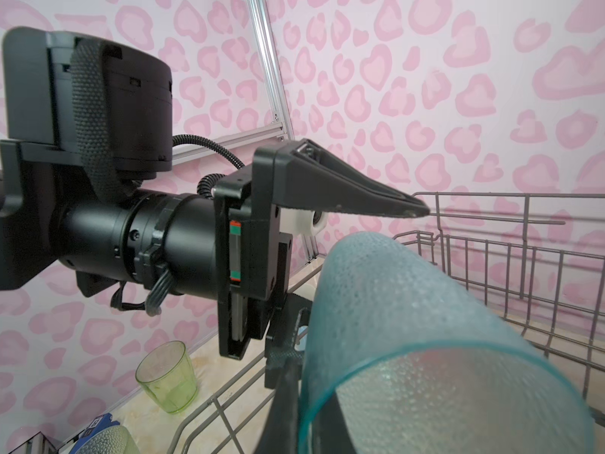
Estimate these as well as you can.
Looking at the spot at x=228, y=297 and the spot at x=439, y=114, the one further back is the spot at x=439, y=114.
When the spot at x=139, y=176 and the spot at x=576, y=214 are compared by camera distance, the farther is the spot at x=576, y=214.
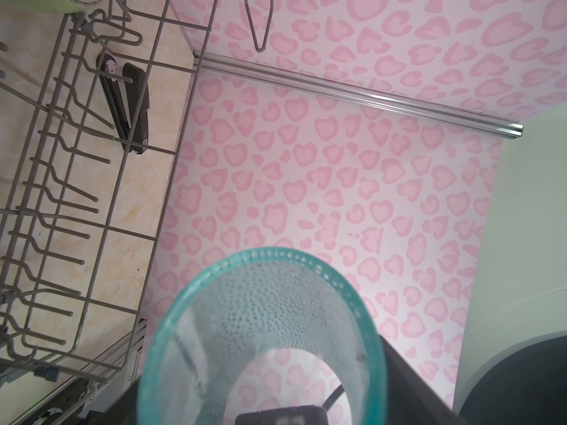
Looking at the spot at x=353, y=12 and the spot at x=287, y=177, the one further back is the spot at x=287, y=177.
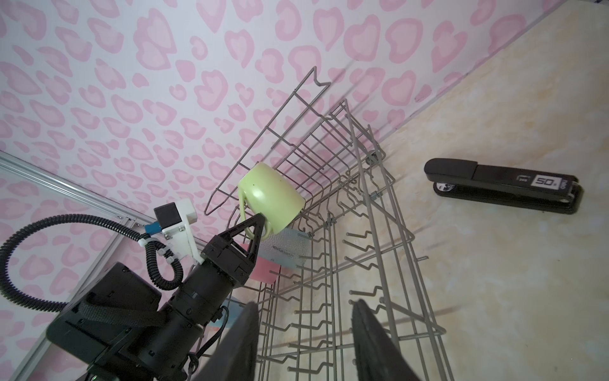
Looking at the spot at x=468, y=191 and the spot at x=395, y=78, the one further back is the spot at x=395, y=78.
